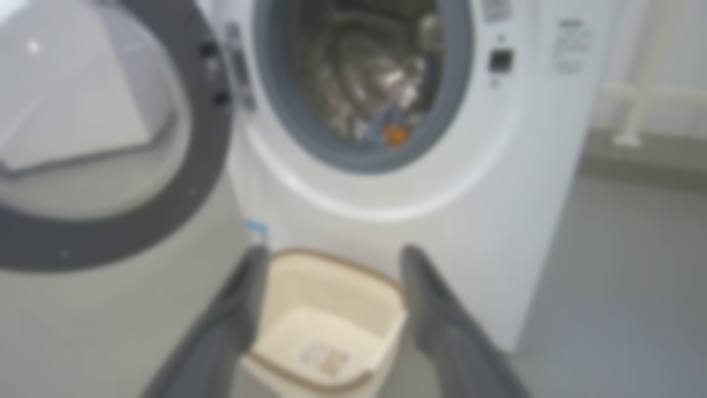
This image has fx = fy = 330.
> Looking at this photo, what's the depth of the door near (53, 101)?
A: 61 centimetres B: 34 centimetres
B
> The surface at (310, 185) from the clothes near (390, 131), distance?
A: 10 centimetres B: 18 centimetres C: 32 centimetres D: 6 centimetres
B
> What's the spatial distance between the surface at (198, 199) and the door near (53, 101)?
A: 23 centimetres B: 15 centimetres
A
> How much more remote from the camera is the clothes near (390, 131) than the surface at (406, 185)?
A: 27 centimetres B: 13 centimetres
B
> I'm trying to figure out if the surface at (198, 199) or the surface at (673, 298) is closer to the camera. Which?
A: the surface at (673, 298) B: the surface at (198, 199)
B
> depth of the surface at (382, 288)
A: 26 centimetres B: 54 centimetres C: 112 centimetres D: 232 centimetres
B
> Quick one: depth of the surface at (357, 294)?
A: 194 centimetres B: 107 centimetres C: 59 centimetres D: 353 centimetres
C
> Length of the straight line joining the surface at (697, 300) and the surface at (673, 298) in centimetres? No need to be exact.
4 centimetres.
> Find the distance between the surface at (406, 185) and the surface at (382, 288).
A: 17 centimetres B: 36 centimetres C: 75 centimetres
A
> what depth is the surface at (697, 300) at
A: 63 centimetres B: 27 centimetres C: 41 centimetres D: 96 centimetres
A
